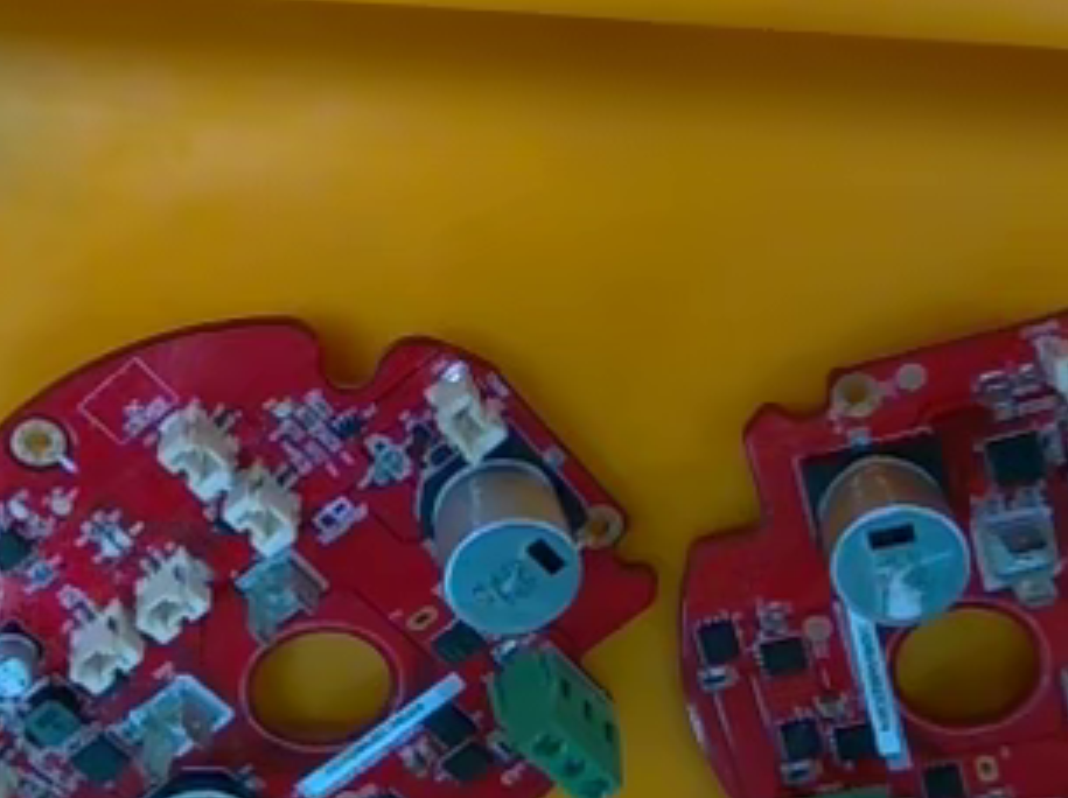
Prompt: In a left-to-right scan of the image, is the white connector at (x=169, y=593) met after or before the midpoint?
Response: before

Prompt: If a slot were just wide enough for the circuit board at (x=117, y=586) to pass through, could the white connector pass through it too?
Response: yes

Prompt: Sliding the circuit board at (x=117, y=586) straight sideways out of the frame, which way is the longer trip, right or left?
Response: right

